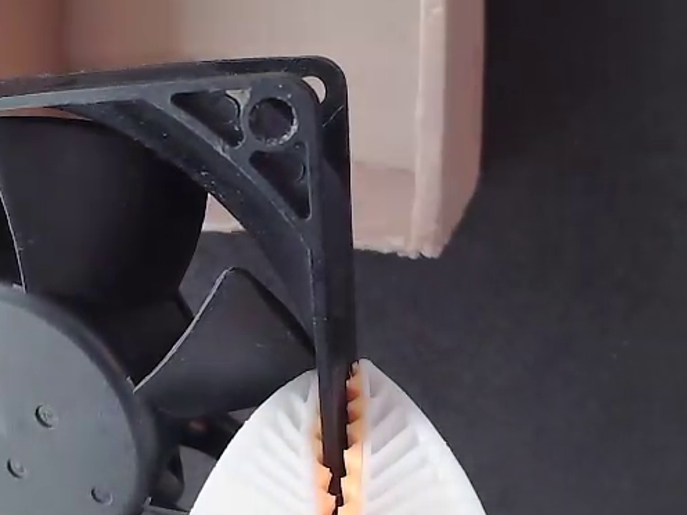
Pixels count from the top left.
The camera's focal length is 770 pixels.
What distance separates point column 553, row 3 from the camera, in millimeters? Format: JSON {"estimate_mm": 236}
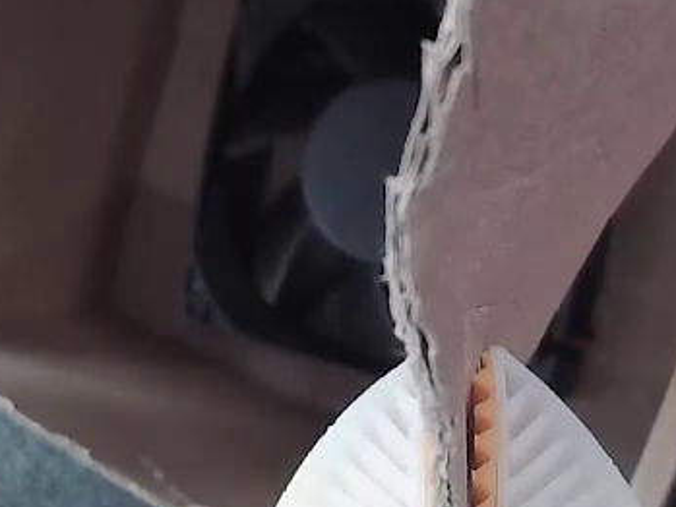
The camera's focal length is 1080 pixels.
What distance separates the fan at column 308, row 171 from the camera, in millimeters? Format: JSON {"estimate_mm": 244}
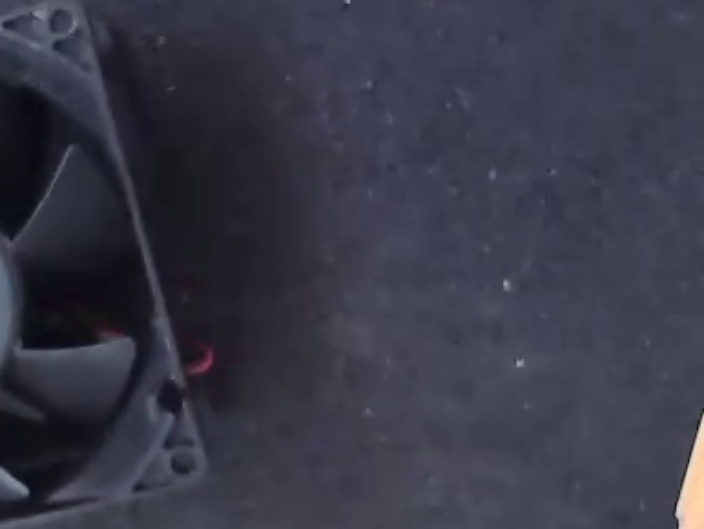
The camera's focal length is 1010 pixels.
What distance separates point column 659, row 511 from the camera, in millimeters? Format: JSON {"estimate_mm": 226}
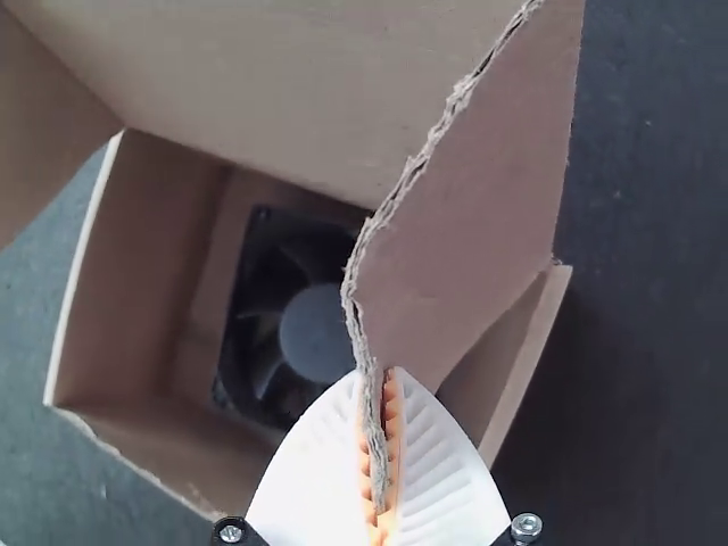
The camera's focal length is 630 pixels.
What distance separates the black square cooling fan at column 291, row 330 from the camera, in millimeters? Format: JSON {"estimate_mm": 259}
